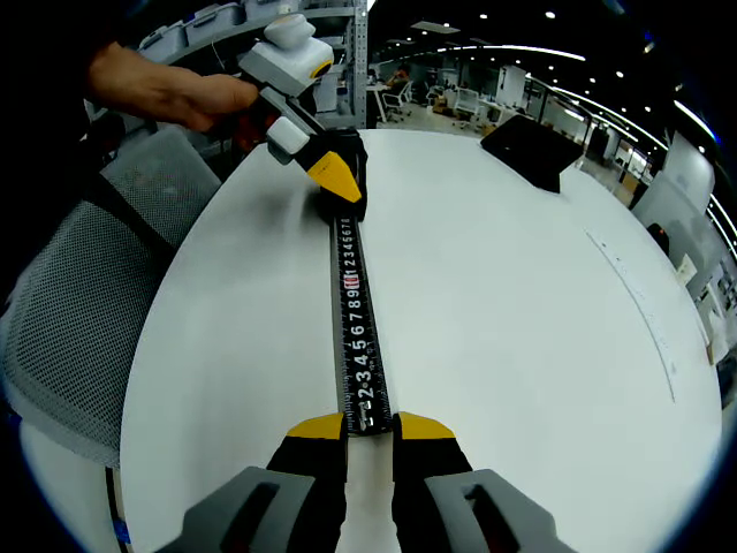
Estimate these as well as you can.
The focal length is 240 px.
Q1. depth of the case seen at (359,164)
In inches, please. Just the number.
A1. 8.1

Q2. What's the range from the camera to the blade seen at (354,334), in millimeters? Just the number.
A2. 146

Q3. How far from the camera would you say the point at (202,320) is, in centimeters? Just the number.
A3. 16.3

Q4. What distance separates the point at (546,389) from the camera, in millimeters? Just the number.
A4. 133

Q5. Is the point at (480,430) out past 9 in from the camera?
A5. no

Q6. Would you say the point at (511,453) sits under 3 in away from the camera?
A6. no

